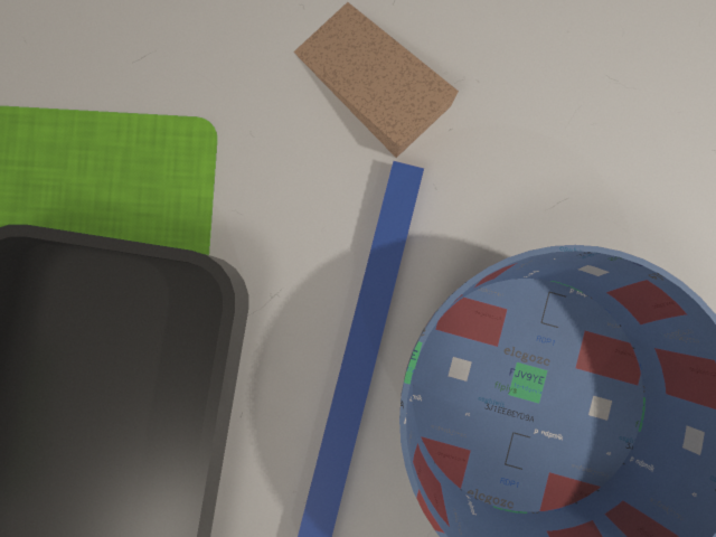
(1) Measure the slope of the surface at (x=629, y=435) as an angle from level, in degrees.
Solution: 1 deg
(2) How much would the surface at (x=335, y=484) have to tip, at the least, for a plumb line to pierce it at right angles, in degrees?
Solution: 0 deg
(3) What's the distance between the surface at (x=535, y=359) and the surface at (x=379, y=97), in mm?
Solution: 172 millimeters
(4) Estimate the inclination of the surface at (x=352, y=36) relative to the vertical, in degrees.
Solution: 75 deg
